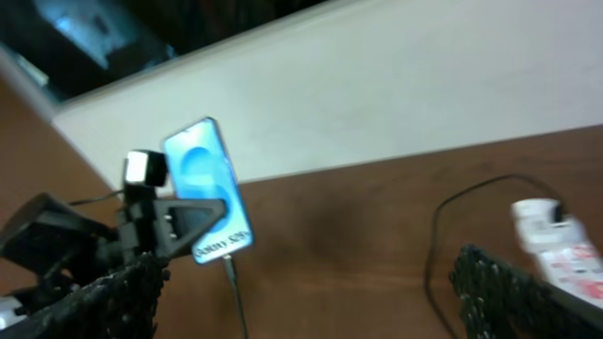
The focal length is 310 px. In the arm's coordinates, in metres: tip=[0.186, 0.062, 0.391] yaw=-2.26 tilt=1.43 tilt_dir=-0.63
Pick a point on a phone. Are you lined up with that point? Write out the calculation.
Phone: at (202, 172)
Spot straight below the gripper: below the picture
Offset right in the picture ≈ -0.143 m
Offset up in the picture ≈ 0.223 m
Picture right, in the arm's axes = (cos(yaw), sin(yaw)) = (cos(-2.26), sin(-2.26)) = (-0.636, -0.772)
Picture up, in the arm's axes = (-sin(yaw), cos(yaw)) = (0.772, -0.636)
Move = offset right × picture right + offset up × picture up = -0.143 × (-0.636, -0.772) + 0.223 × (0.772, -0.636) = (0.263, -0.031) m
Goal = tip + move = (0.186, 0.062) + (0.263, -0.031) = (0.449, 0.031) m
Length of the move = √(0.263² + (-0.031)²) = 0.265 m
Lined up (within 0.02 m)? 0.265 ≥ 0.02, so no
